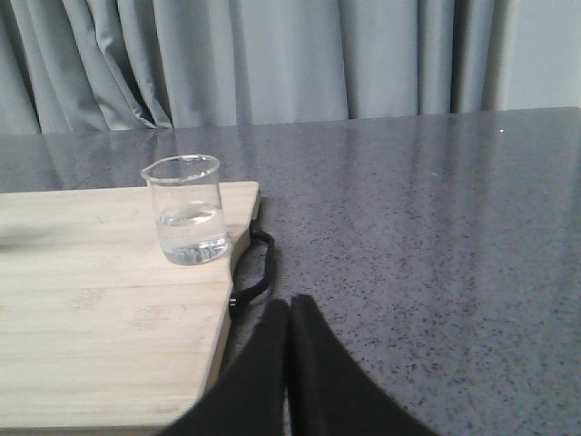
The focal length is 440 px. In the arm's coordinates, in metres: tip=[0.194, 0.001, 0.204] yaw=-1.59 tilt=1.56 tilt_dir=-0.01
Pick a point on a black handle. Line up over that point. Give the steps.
Black handle: pixel (255, 268)
Spot straight below the gripper: below the image
Gap right in the image ≈ -0.036 m
Gap up in the image ≈ 0.181 m
Image right, in the arm's axes = (cos(yaw), sin(yaw)) = (cos(-1.59), sin(-1.59)) = (-0.019, -1.000)
Image up, in the arm's axes = (-sin(yaw), cos(yaw)) = (1.000, -0.019)
Move = gap right × image right + gap up × image up = -0.036 × (-0.019, -1.000) + 0.181 × (1.000, -0.019) = (0.182, 0.033) m
New position = tip + move = (0.194, 0.001) + (0.182, 0.033) = (0.376, 0.034) m
Length of the move = √(0.182² + 0.033²) = 0.185 m
Already lined up (within 0.02 m)? 0.185 ≥ 0.02, so no
